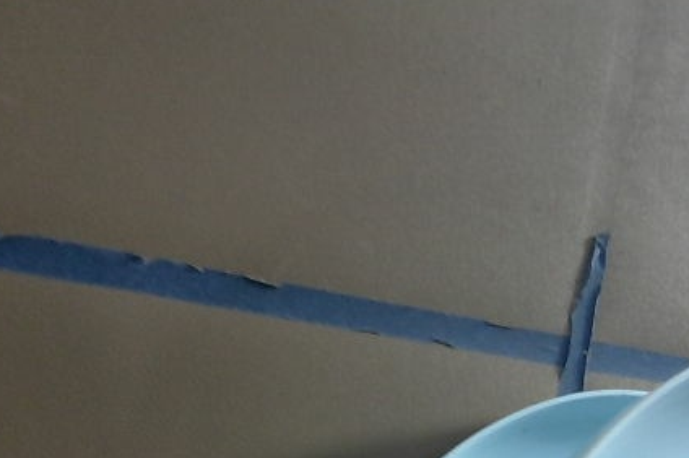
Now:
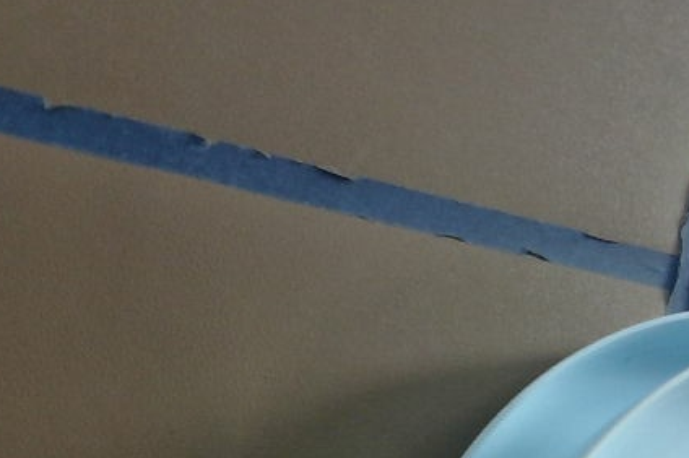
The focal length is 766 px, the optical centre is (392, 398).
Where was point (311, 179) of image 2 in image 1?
[239, 288]
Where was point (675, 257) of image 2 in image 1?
[566, 338]
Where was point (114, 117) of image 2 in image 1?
[60, 242]
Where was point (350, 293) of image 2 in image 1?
[276, 386]
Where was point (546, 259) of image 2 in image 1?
[452, 346]
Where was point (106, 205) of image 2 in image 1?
[54, 320]
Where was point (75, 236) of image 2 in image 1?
[26, 349]
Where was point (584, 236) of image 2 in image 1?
[485, 325]
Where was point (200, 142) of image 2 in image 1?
[138, 260]
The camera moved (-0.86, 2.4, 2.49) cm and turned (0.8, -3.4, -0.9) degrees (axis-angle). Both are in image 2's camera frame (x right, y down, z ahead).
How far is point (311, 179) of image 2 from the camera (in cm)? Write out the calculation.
Match in image 1: (239, 288)
Lens distortion: small
Corrected for the turn = (239, 288) rotated by (-0.8, 3.4, 0.9) degrees = (288, 298)
Parallax in y = 298 − 179 = 119 px
Pixels from centre = 298 − 398 = -100 px
Depth = (focal length × move down − pixels from centre × move ahead) ÷ parallax = (766 × 2.4 − (-100) × 2.49) ÷ 119 = (1838.4 − (-249)) ÷ 119 = 2087.4 ÷ 119 = 17.5 cm
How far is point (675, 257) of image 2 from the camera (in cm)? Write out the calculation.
Match in image 1: (566, 338)
Lens distortion: small
Corrected for the turn = (566, 338) rotated by (-0.8, 3.4, 0.9) degrees = (615, 351)
Parallax in y = 351 − 257 = 94 px
Pixels from centre = 351 − 398 = -47 px
Depth = (focal length × move down − pixels from centre × move ahead) ÷ parallax = (766 × 2.4 − (-47) × 2.49) ÷ 94 = (1838.4 − (-117.03)) ÷ 94 = 1955.43 ÷ 94 = 20.8 cm
